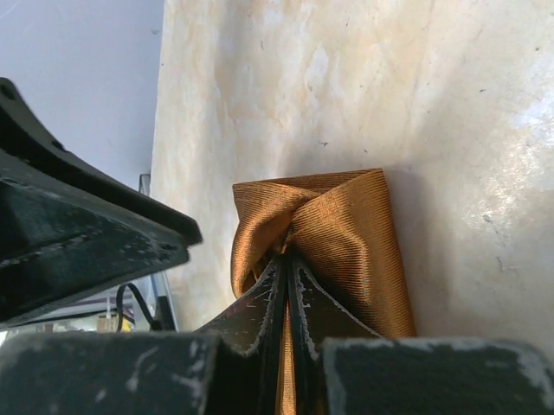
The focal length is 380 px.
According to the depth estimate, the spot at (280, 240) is 0.136 m from the camera.
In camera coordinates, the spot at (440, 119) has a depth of 0.092 m.
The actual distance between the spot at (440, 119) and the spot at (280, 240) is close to 0.069 m.
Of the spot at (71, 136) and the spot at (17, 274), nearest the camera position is the spot at (17, 274).
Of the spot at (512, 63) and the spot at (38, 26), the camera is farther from the spot at (38, 26).
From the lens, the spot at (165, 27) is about 0.376 m away.
